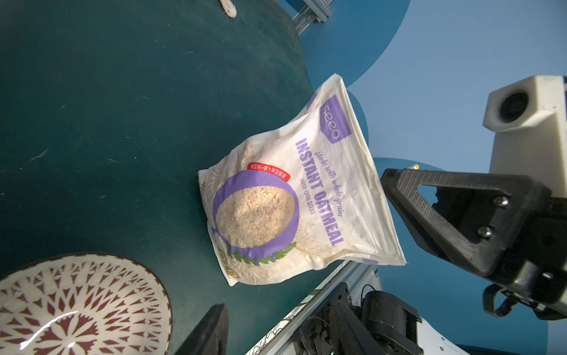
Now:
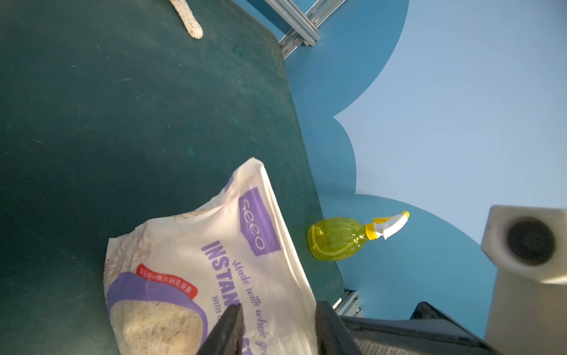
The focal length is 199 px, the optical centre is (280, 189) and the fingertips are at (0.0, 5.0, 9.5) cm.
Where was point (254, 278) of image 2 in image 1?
[331, 159]
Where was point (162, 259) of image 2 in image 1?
[265, 157]
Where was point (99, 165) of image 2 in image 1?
[182, 118]
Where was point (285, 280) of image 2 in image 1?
[353, 155]
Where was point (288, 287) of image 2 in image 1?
[356, 160]
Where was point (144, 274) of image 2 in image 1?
[254, 167]
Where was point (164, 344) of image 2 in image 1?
[267, 215]
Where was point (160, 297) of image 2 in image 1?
[265, 183]
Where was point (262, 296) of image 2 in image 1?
[337, 170]
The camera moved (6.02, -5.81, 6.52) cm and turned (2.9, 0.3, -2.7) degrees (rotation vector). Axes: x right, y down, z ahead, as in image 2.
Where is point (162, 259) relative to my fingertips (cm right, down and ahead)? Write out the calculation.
Same point in image 1: (265, 157)
Lens distortion: small
With the camera's turn undone = (265, 157) rotated by (-2.9, -0.3, 2.7) degrees = (265, 167)
Shift in x = 265 - 162 = 103 px
Pixels from centre = 265 - 280 = -15 px
Depth = (focal length * move right - pixels from centre * move ahead) / shift = (199 * 6.02 - (-15) * 6.52) / 103 = (1197.98 - (-97.8)) / 103 = 1295.78 / 103 = 12.6 cm
Right of the camera ≈ -7.4 cm
Down from the camera ≈ 4.1 cm
From the fingertips = (right, down, depth) - fingertips = (-7.4, 4.1, 12.6) - (0.0, 5.0, 9.5) = (-7.4, -0.9, 3.1) cm
Between the fingers? no
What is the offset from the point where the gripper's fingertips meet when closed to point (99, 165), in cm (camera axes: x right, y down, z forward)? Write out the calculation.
Same point in image 1: (182, 118)
Lens distortion: small
With the camera's turn undone = (182, 118) rotated by (-2.9, -0.3, 2.7) degrees = (186, 125)
Shift in x = 186 - 99 = 87 px
Pixels from centre = 186 - 280 = -94 px
Depth = (focal length * move right - pixels from centre * move ahead) / shift = (199 * 6.02 - (-94) * 6.52) / 87 = (1197.98 - (-612.88)) / 87 = 1810.86 / 87 = 20.8 cm
Right of the camera = (x - centre x) * depth / focal length = (99 - 280) * 20.8 / 199 = -18.9 cm
Down from the camera = (y - centre y) * depth / focal length = (165 - 189) * 20.8 / 199 = -2.5 cm
From the fingertips = (right, down, depth) - fingertips = (-18.9, -2.5, 20.8) - (0.0, 5.0, 9.5) = (-18.9, -7.5, 11.3) cm
Between the fingers? no
